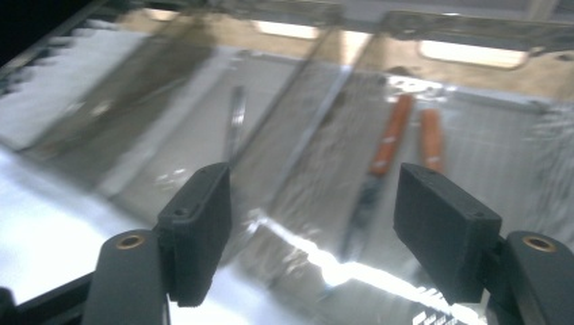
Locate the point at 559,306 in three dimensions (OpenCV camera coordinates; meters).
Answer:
(0.043, 0.023, 0.046)

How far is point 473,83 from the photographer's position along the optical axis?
288 millimetres

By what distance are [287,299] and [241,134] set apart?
17.1cm

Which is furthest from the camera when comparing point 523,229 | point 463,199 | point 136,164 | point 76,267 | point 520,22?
point 136,164

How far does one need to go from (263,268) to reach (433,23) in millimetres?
261

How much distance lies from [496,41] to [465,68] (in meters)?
0.033

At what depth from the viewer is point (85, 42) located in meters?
0.398

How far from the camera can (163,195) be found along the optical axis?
287 millimetres

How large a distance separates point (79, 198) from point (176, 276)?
30.9 centimetres

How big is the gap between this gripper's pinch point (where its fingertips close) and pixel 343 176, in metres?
0.156

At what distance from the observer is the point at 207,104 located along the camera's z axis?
1.149ft

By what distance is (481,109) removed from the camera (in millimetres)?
281

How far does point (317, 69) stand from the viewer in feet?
0.893

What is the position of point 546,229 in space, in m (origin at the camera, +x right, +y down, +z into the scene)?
(0.178, 0.046, 0.201)

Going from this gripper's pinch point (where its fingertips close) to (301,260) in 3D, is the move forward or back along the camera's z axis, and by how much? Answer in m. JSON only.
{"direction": "forward", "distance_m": 0.115}

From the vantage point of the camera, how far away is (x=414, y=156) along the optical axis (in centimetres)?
26.4

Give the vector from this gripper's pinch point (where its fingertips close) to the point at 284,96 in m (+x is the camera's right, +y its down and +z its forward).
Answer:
(-0.010, -0.058, 0.119)

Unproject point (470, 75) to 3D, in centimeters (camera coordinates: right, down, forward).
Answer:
(17.8, -8.5, 28.3)

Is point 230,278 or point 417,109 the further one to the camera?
point 417,109

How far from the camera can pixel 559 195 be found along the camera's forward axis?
0.191 meters

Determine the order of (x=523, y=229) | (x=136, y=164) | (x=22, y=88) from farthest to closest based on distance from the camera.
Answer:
(x=22, y=88) > (x=136, y=164) > (x=523, y=229)

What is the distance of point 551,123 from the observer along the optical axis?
9.43 inches

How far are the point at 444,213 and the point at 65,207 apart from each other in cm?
35.4

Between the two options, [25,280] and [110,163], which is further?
[110,163]

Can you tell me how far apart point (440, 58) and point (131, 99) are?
14.45 inches

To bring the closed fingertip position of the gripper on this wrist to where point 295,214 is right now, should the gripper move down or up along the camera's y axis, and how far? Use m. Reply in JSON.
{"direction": "down", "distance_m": 0.033}

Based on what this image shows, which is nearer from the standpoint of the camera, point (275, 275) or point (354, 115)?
point (275, 275)
